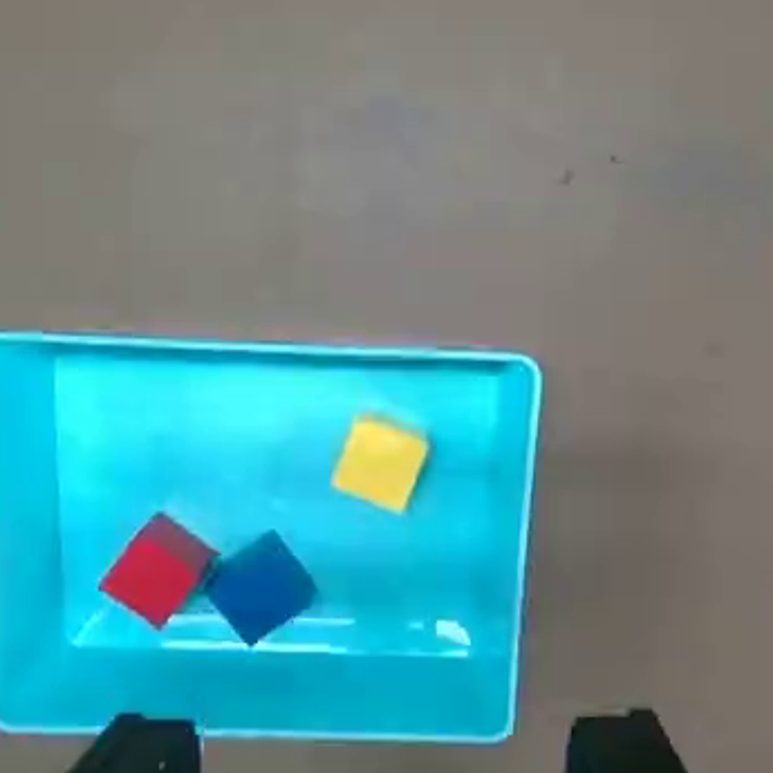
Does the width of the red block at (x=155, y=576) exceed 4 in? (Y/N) N.
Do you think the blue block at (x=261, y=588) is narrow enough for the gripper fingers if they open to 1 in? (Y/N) N.
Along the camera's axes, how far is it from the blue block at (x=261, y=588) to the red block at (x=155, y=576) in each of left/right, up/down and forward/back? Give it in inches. Left by 2.5 in / up by 0.4 in / back by 0.6 in.
